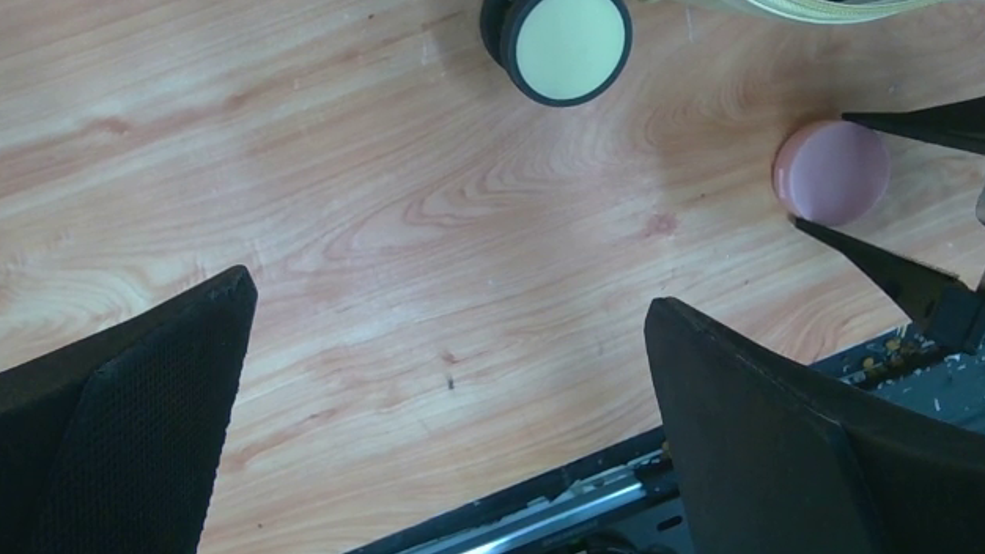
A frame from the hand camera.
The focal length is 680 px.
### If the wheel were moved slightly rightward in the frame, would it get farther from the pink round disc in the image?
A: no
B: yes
A

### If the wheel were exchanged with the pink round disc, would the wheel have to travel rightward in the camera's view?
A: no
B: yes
B

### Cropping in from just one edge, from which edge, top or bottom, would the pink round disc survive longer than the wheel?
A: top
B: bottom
A

